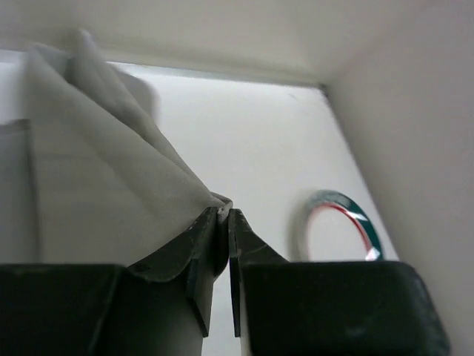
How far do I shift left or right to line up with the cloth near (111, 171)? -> 0.137m left
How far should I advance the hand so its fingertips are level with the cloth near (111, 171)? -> approx. 0.132m
